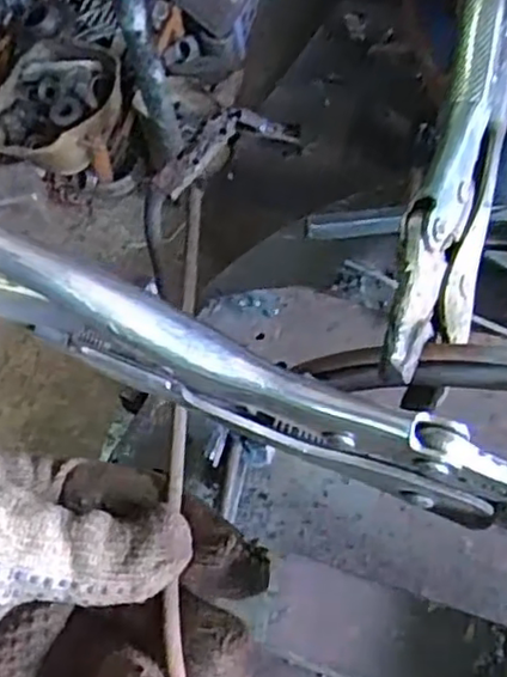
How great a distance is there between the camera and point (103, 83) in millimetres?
1580

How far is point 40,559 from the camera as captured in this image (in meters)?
0.225

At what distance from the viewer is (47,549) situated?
8.91 inches

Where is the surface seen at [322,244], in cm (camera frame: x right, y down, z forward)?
(4.0, -5.4, 45.0)

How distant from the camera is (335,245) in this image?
0.447 m

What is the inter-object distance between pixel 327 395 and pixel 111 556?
8.6 centimetres

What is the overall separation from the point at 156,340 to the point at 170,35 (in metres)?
1.723

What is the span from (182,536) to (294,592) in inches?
1.54

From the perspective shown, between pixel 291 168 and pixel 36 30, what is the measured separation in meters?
1.382

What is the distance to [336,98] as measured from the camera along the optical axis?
0.560 meters

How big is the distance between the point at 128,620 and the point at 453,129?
0.194 metres

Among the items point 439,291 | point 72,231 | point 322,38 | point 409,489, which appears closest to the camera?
point 409,489

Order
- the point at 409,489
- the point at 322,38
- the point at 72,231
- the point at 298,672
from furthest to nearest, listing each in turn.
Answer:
the point at 72,231 > the point at 322,38 > the point at 298,672 > the point at 409,489

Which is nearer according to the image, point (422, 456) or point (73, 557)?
point (422, 456)

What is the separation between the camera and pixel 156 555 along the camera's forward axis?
0.751 ft

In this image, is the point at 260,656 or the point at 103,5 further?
the point at 103,5

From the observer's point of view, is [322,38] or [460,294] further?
[322,38]

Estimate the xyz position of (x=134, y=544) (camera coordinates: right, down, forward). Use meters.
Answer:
(-0.035, 0.061, 0.231)

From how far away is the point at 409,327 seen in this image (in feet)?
0.777

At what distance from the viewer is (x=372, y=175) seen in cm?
49.4

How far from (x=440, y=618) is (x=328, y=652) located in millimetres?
32

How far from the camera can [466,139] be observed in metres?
0.271

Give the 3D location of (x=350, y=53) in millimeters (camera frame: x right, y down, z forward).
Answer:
(72, -208, 574)
